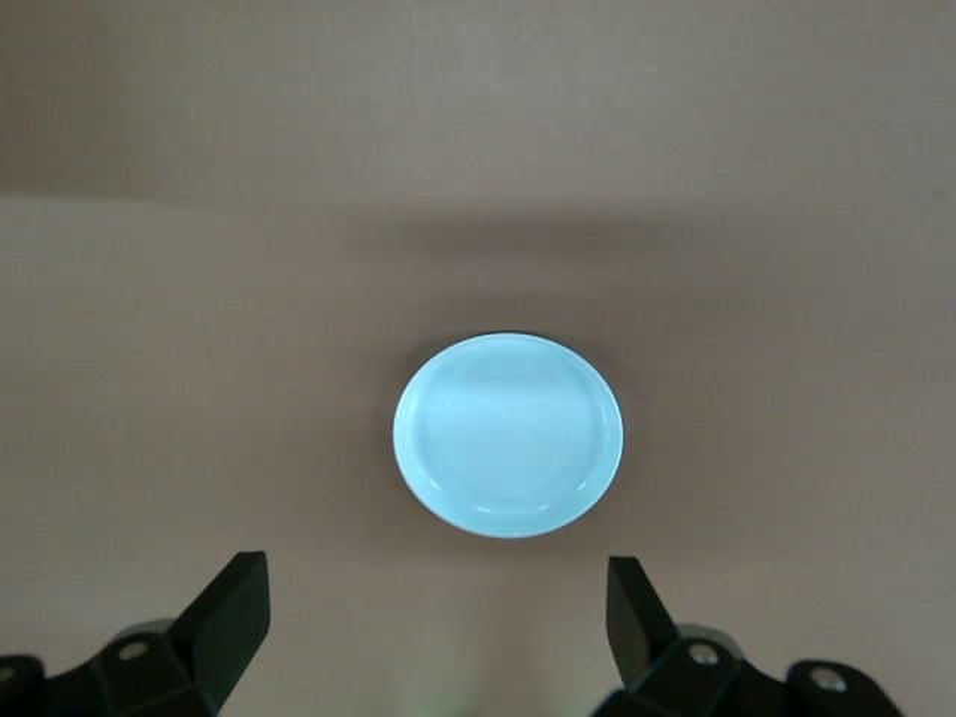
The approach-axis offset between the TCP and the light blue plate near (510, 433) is 0.32 m.
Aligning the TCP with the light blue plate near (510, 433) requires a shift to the right.
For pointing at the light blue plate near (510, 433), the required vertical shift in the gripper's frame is down.
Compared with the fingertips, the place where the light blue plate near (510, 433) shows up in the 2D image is higher.
